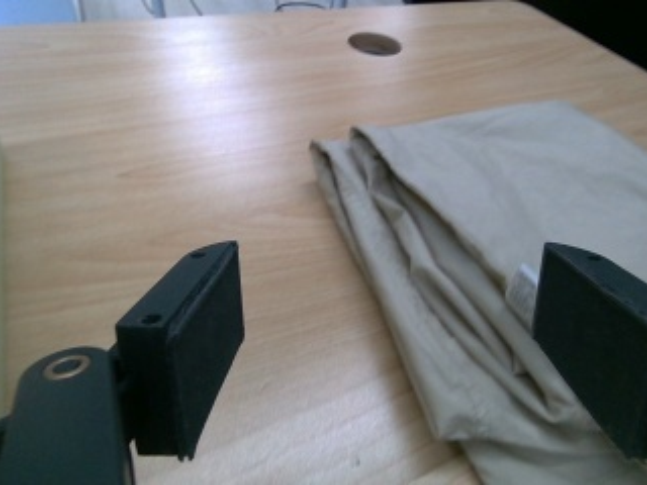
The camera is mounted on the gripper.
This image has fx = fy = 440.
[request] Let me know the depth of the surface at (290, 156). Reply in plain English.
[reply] The range from the camera to the surface at (290, 156) is 27.0 cm.
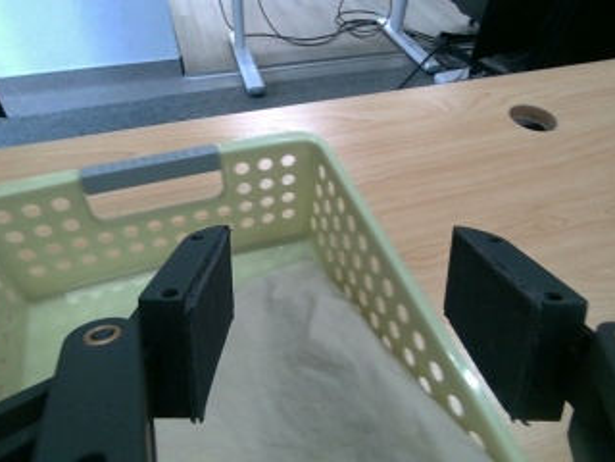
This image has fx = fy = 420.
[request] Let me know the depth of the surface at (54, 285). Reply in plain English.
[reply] The range from the camera to the surface at (54, 285) is 26.7 cm.
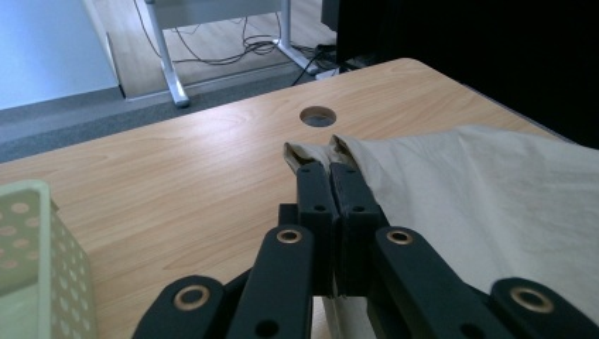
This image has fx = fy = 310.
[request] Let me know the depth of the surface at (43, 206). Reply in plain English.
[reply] The range from the camera to the surface at (43, 206) is 19.4 cm.
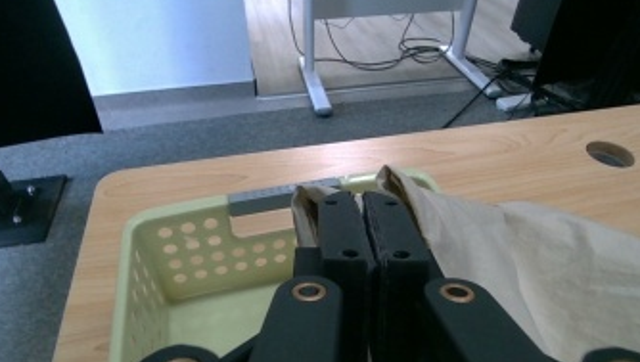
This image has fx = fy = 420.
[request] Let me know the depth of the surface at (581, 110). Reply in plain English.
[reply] The range from the camera to the surface at (581, 110) is 169.2 cm.
